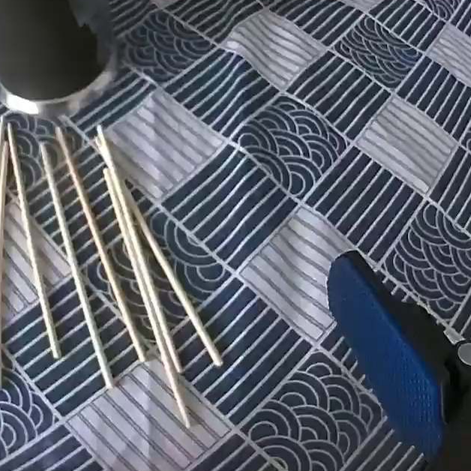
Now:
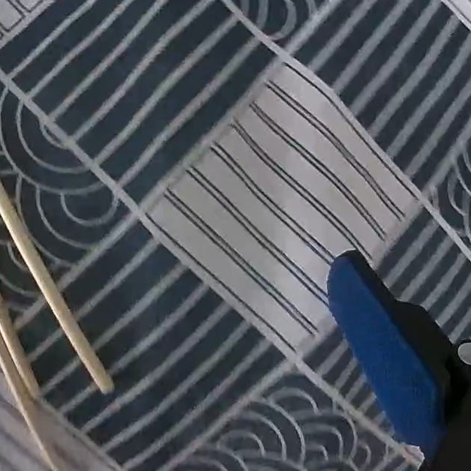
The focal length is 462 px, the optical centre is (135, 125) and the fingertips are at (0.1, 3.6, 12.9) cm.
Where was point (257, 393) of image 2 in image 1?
[298, 367]
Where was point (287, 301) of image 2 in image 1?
[309, 316]
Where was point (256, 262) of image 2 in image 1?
[293, 297]
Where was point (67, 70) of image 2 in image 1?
[199, 210]
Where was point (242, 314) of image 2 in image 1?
[287, 322]
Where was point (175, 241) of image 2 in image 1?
[254, 285]
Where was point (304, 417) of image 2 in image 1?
[326, 378]
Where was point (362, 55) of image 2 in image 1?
[340, 199]
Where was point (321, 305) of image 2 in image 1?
[327, 316]
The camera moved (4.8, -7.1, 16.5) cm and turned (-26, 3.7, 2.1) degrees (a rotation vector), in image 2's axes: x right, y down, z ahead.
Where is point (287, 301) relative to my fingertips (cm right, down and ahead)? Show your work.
Match in image 1: (309, 316)
Lens distortion: too large to triangulate
Depth: about 14.5 cm
Right of the camera: about 5.2 cm
Down from the camera: about 6.1 cm
From the fingertips = (right, down, depth) - fingertips = (5.2, 6.1, 14.5) - (0.1, 3.6, 12.9) = (5.1, 2.5, 1.6) cm
Between the fingers? no
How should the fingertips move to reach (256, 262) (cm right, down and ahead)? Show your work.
Match in image 1: (293, 297)
Lens distortion: too large to triangulate
Depth: about 14.8 cm
Right of the camera: about 4.1 cm
Down from the camera: about 4.6 cm
From the fingertips = (right, down, depth) - fingertips = (4.1, 4.6, 14.8) - (0.1, 3.6, 12.9) = (4.0, 1.0, 1.9) cm
Between the fingers? no
